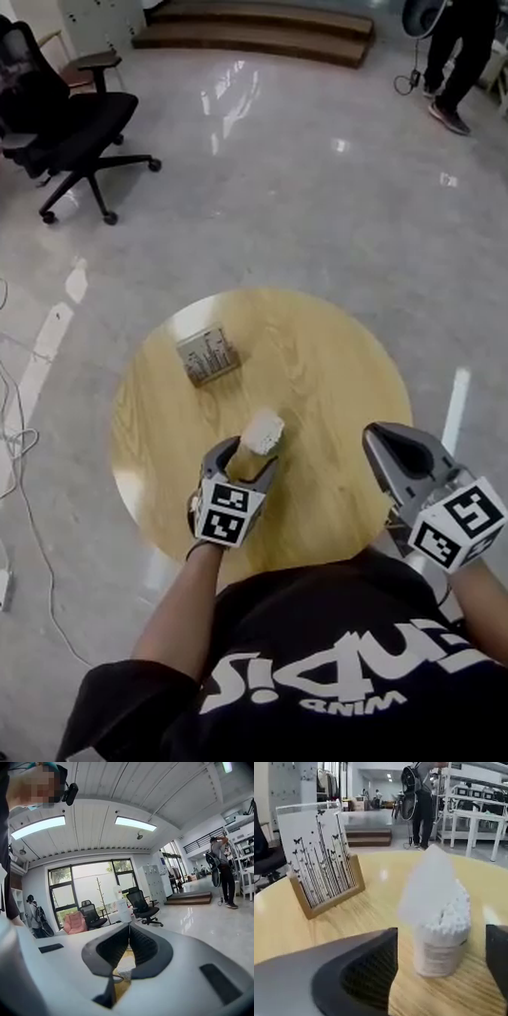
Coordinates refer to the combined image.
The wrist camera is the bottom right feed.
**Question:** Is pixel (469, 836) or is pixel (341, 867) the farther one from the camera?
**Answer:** Pixel (469, 836)

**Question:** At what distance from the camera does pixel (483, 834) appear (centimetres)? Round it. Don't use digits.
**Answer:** Two hundred fifty-five centimetres

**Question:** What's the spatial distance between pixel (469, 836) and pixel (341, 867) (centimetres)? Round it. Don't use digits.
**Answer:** Two hundred seven centimetres

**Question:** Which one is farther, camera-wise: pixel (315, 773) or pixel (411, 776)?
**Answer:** Pixel (315, 773)

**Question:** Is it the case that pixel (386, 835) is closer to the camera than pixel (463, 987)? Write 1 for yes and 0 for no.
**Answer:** 0

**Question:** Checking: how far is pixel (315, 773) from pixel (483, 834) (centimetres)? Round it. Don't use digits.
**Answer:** Four hundred fifty-seven centimetres

